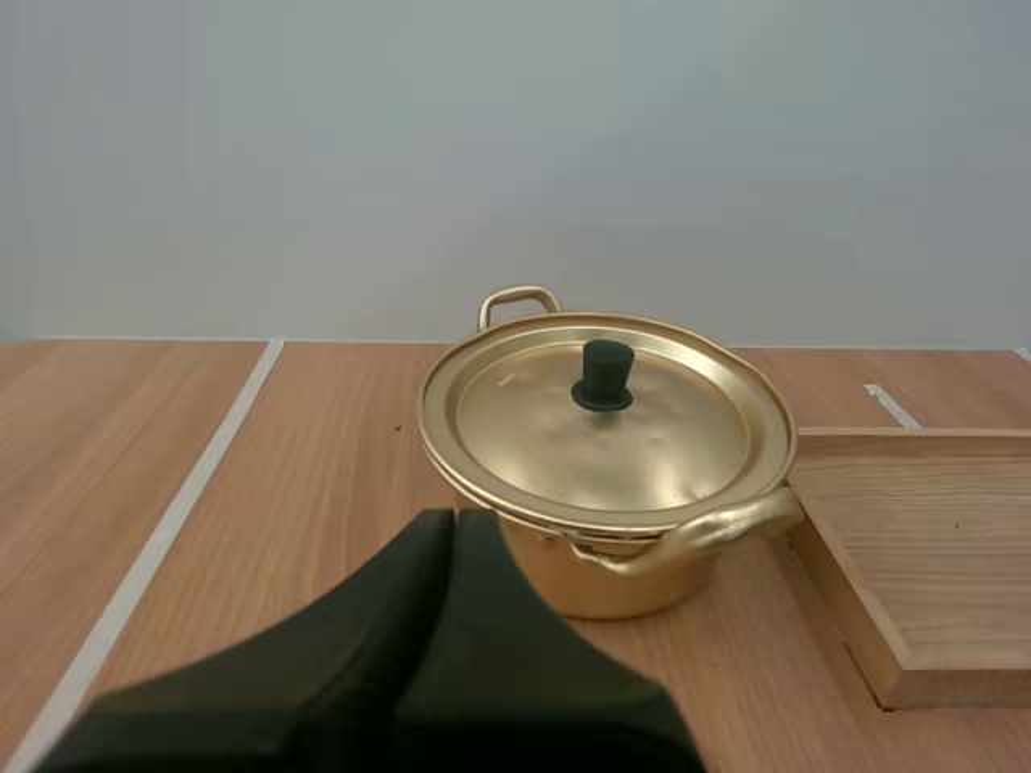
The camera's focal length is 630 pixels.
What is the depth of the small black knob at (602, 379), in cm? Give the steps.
True size ~ 3.1 cm
Opposite edges: (601, 411), (604, 340)
Size in the image = sqrt((604 - 601)**2 + (411 - 340)**2) = 71 px
Distance = focal length * true size / size in the image = 630 * 3.1 / 71 = 27.5 cm
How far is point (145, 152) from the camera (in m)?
0.408
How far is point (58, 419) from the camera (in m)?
0.384
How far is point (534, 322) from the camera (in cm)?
35.1
